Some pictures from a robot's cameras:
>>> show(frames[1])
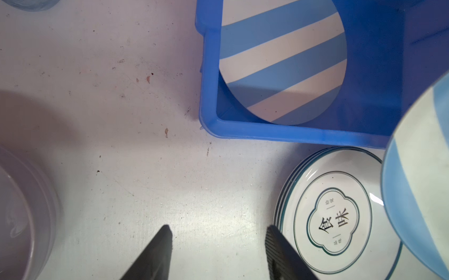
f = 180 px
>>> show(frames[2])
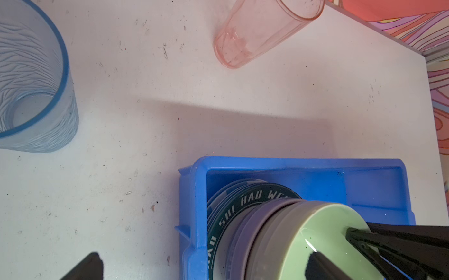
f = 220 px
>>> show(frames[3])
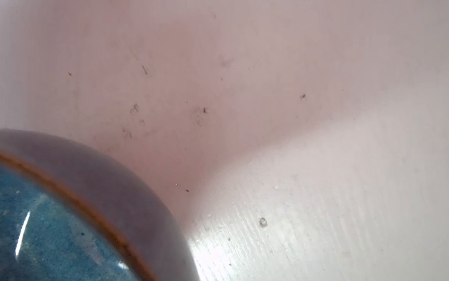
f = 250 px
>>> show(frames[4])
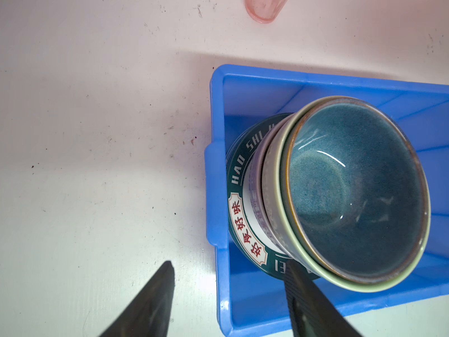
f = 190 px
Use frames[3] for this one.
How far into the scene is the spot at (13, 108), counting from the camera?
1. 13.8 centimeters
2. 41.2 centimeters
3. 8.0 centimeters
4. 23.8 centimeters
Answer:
1.
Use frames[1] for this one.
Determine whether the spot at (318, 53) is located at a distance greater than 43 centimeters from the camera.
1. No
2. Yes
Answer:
1.
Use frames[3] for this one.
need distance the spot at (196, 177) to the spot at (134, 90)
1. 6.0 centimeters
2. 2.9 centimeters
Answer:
1.
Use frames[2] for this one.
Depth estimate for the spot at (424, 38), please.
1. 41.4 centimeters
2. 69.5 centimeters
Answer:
2.
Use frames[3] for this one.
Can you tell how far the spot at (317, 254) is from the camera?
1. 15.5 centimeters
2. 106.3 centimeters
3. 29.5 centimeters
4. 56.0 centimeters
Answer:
1.
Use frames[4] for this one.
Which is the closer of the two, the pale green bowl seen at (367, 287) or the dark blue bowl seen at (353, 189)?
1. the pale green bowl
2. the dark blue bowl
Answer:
1.
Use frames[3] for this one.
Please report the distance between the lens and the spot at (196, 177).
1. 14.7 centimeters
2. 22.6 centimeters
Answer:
1.
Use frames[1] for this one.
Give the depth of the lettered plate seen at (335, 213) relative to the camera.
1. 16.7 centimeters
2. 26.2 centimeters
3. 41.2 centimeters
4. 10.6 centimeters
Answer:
2.
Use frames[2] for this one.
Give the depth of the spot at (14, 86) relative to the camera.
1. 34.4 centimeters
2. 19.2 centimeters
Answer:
2.
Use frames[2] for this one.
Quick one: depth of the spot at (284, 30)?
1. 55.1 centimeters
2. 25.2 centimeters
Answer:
2.
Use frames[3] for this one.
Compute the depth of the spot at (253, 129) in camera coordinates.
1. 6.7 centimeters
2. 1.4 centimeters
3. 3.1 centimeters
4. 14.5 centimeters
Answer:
4.
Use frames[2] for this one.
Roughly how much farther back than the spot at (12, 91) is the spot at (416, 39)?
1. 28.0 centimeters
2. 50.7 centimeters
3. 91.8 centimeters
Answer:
2.
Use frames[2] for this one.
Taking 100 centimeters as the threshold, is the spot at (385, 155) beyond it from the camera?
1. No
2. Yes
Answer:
1.
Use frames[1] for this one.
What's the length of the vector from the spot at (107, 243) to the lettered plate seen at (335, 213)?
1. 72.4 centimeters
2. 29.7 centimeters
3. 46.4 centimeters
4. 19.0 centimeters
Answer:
2.
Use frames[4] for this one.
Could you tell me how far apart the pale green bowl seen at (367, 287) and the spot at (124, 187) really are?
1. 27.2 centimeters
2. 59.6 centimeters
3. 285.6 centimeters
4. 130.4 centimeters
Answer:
1.
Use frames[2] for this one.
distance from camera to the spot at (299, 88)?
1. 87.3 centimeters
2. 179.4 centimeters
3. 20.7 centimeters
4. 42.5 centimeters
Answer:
4.
